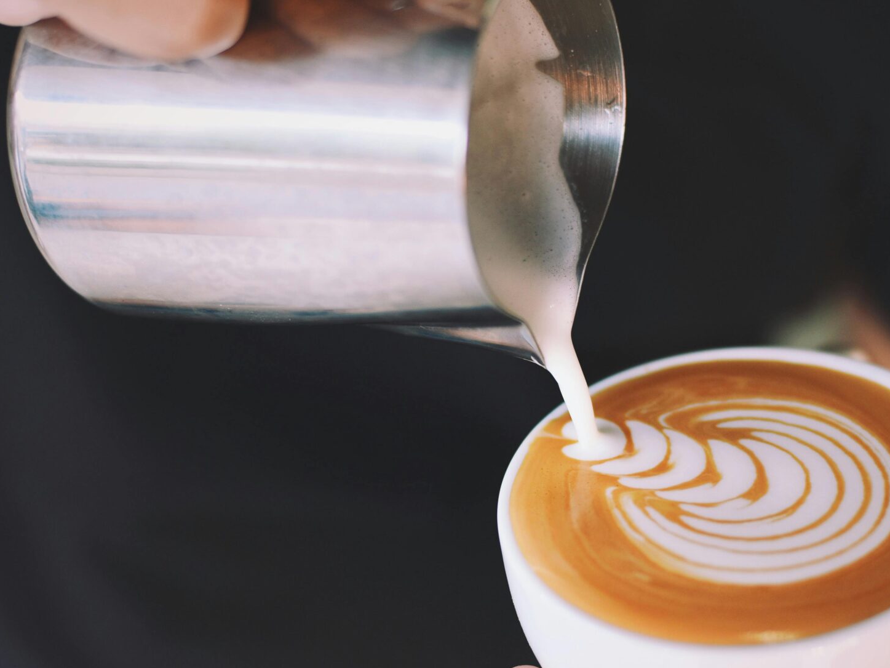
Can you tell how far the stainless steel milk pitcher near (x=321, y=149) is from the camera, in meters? Roughly 0.256m
